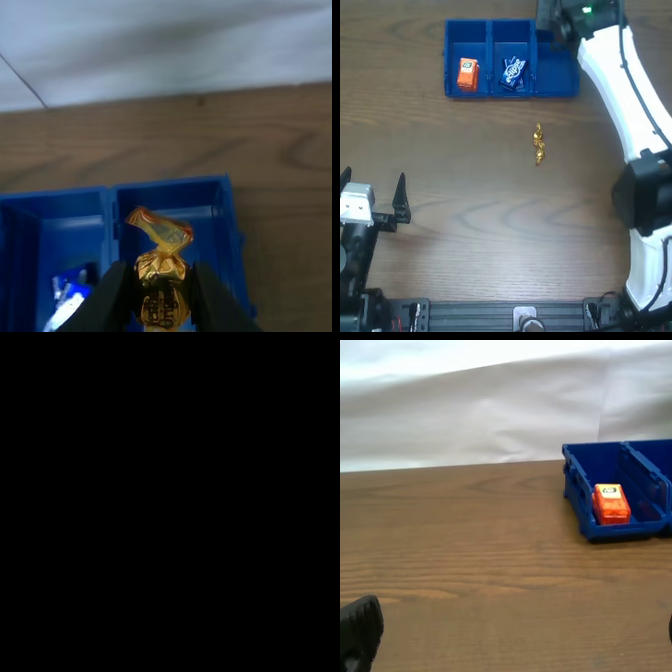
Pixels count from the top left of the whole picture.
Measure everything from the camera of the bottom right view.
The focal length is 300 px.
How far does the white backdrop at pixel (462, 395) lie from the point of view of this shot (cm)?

The depth is 55.1 centimetres.

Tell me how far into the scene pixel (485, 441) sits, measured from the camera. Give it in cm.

I'd say 59.6 centimetres.

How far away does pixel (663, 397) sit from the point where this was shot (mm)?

About 557 millimetres.

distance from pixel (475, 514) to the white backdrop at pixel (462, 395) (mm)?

Close to 232 millimetres.

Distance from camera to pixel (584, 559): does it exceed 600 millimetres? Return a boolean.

False

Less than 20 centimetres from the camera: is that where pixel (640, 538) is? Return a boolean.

False

